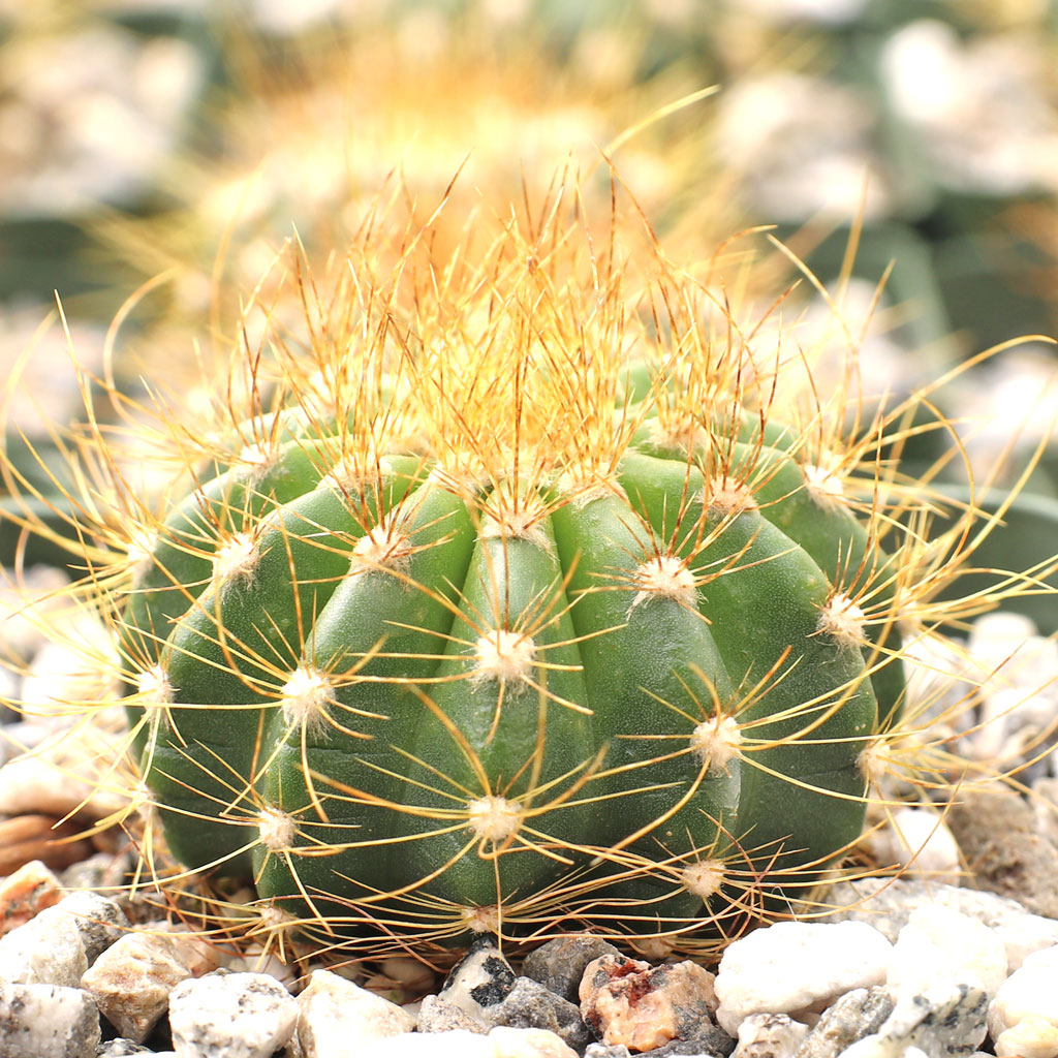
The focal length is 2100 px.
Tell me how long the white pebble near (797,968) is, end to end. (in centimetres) 1 centimetre
